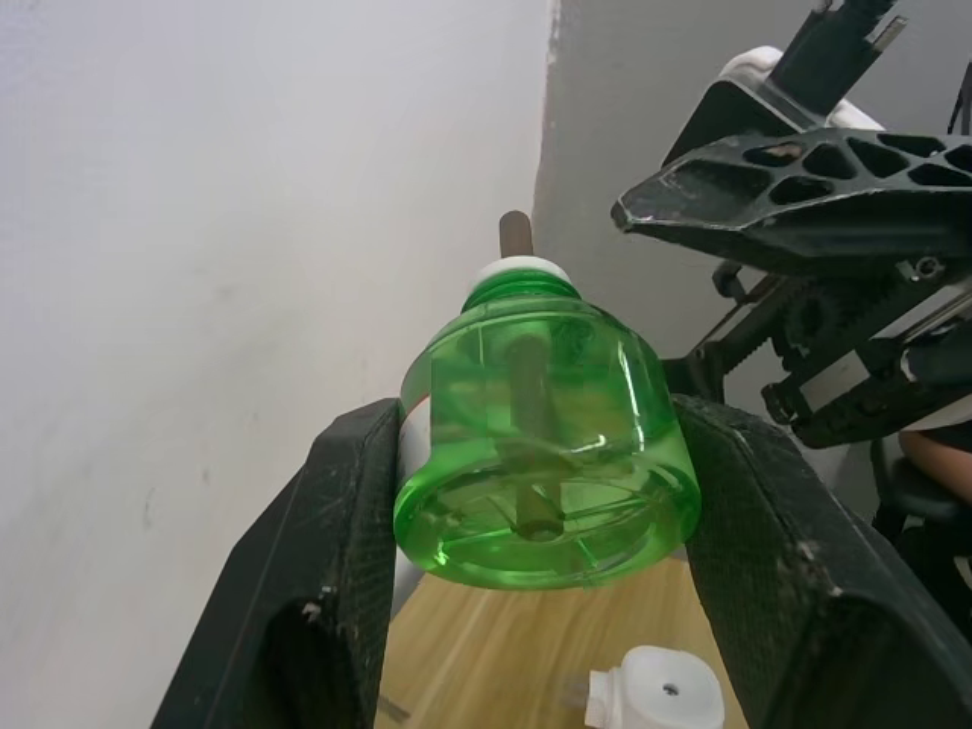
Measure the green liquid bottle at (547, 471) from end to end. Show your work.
Physical size ≈ 5.2 cm
Edge pixels: (547, 261), (547, 590)
Size in the image = 590 − 261 = 329 px
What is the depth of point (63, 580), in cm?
20.0
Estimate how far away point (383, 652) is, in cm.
7.6
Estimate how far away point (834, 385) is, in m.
0.132
